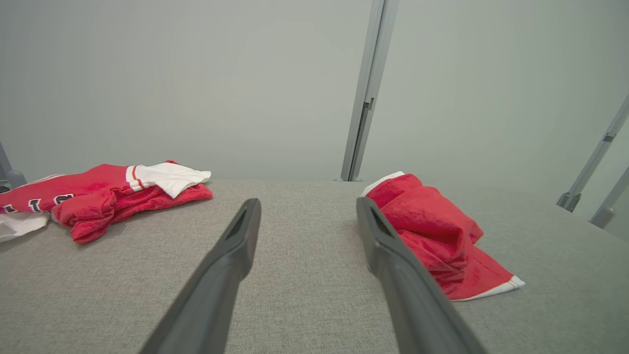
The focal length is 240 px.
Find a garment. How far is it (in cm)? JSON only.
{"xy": [440, 232], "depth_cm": 21.8}
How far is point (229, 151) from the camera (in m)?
0.716
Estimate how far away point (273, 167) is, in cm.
76.2
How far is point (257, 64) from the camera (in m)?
0.618
